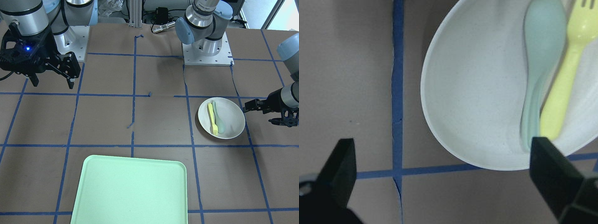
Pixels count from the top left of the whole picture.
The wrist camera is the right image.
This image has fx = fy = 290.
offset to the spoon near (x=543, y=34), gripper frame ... Right 8.7 cm, up 5.3 cm, forward 9.5 cm.
